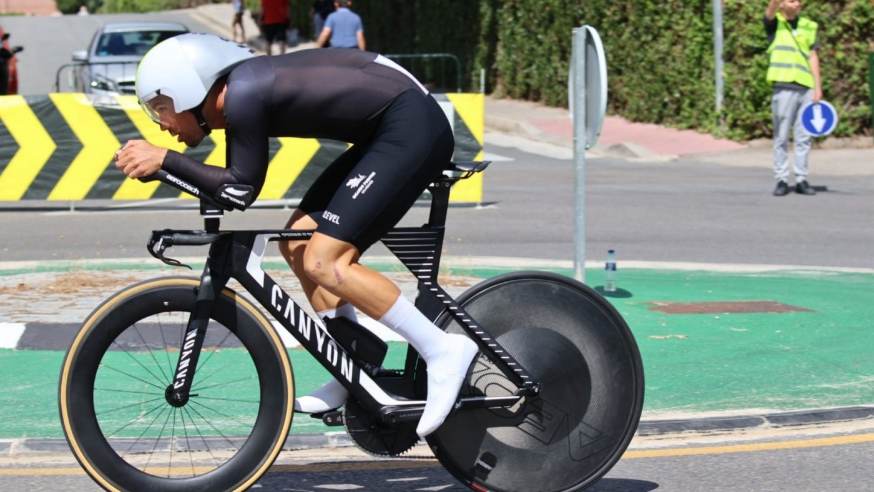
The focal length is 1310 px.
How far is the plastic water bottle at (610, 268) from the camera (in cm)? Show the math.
Edges: (612, 249), (609, 292)
Physical size ≈ 28.8 cm
Size in the image = √((612 - 609)² + (292 - 249)²) = 43 px
Distance = focal length × physical size / size in the image = 1310 × 28.8 / 43 = 877.4 cm
